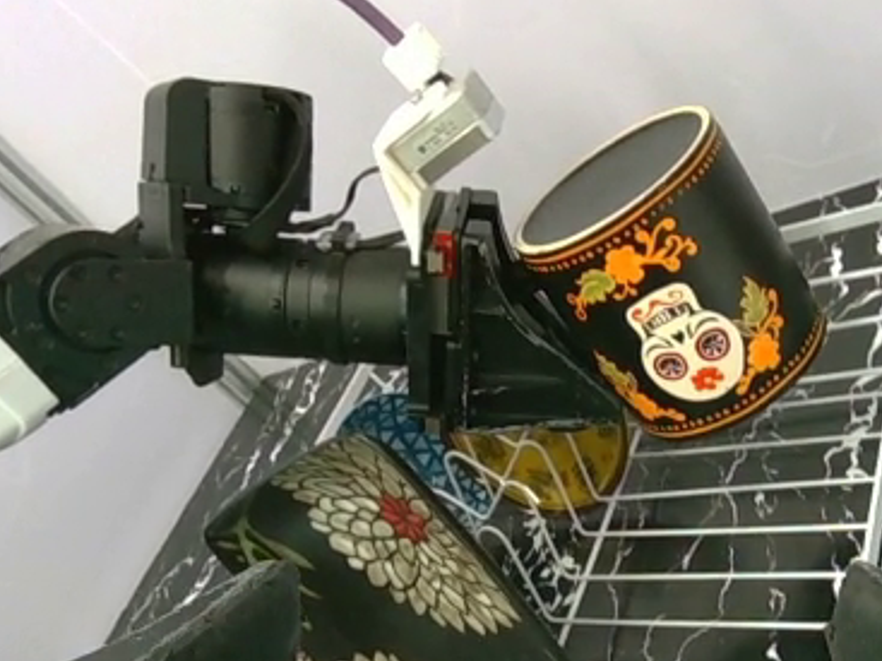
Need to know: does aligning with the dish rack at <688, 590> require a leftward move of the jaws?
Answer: No.
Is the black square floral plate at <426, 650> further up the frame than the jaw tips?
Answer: No.
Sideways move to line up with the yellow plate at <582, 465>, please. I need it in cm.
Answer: 1.3 centimetres right, roughly.
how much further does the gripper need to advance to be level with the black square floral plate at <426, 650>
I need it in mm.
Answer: Roughly 160 millimetres.
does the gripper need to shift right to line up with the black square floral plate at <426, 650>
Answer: No.
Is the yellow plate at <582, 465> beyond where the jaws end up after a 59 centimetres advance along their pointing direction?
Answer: No.
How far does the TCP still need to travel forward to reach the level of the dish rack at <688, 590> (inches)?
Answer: Approximately 8.2 inches.
